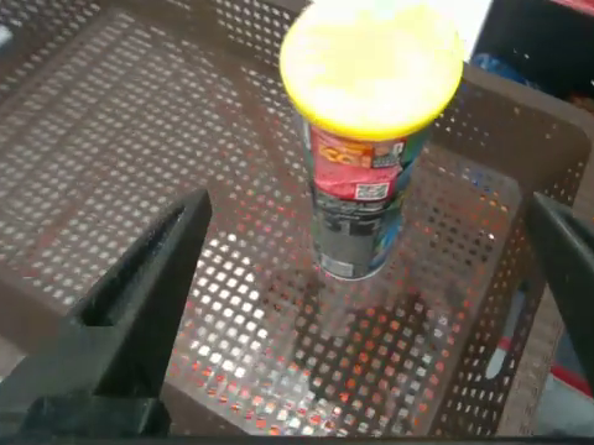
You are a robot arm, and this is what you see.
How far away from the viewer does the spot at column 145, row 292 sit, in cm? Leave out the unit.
9.0
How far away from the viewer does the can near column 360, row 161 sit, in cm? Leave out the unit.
18.3
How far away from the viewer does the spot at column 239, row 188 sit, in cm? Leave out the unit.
39.7
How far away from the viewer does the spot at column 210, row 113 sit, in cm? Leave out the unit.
42.6
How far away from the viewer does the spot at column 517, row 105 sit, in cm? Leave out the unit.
32.4
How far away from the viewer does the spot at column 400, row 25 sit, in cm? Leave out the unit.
17.2
